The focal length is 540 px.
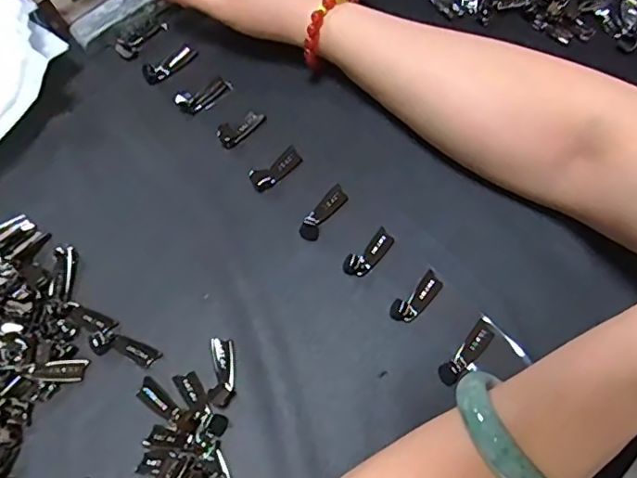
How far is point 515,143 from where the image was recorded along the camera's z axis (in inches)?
12.26

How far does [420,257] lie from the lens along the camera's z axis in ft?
1.109

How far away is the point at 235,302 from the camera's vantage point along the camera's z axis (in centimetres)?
33.6

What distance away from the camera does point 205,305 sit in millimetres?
338

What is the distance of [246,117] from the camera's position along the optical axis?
15.29 inches

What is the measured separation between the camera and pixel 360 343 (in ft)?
1.044

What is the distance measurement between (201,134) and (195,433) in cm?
19.9

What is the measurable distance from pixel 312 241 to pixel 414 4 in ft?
0.692

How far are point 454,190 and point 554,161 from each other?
0.227 ft

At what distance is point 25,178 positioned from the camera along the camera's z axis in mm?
388

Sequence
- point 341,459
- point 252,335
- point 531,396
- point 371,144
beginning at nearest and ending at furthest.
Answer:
1. point 531,396
2. point 341,459
3. point 252,335
4. point 371,144

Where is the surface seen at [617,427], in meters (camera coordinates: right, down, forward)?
(0.102, 0.064, 0.174)

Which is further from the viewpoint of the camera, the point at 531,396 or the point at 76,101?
the point at 76,101

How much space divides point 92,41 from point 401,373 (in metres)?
0.327

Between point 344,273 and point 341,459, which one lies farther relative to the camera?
point 344,273

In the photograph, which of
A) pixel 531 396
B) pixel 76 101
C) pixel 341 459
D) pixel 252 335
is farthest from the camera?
pixel 76 101

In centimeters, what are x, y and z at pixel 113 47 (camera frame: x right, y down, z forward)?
(-15.1, -14.2, 42.4)

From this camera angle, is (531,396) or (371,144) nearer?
(531,396)

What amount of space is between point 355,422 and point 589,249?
0.176 m

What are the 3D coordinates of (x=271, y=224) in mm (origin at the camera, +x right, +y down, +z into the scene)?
(-29, -9, 353)

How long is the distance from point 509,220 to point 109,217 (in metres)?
0.261

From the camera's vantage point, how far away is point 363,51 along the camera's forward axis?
0.356m

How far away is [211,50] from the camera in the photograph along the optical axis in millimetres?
420
